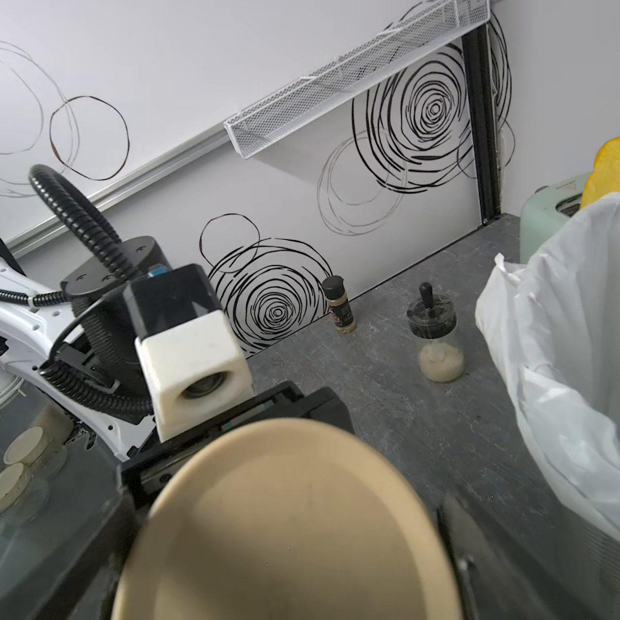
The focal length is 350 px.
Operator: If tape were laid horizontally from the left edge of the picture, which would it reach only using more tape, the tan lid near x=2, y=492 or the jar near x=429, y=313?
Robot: The jar
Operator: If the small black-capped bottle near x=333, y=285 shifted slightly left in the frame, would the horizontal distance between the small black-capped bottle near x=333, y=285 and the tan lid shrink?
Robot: Yes
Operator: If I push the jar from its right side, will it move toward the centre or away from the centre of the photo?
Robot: Toward the centre
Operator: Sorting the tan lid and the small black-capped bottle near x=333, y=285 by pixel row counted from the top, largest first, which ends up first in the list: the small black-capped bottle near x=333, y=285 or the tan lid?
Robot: The tan lid
